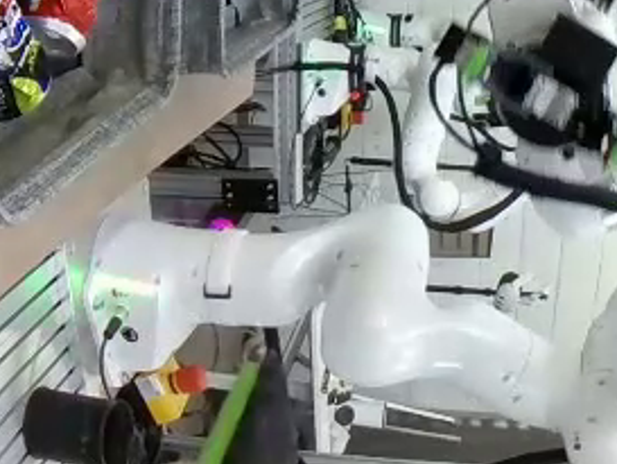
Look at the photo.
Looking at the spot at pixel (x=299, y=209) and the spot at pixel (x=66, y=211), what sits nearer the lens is the spot at pixel (x=66, y=211).
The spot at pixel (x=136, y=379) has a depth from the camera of 106.7 centimeters.
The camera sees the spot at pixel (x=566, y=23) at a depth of 50.8 centimeters.
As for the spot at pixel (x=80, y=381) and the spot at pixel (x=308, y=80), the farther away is the spot at pixel (x=308, y=80).
